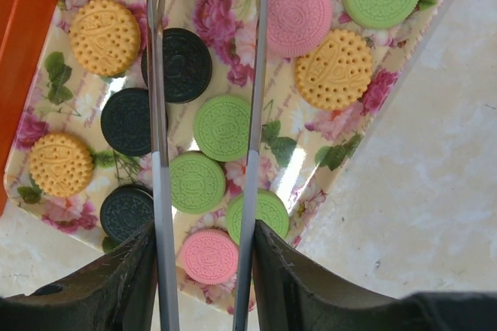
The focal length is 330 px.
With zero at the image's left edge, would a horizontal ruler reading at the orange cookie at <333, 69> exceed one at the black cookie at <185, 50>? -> Yes.
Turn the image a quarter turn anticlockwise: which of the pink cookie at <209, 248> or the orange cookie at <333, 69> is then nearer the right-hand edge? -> The pink cookie.
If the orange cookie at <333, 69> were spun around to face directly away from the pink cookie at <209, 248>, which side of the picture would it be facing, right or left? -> Right.
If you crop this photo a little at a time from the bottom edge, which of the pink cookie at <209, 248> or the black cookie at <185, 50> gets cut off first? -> The pink cookie.
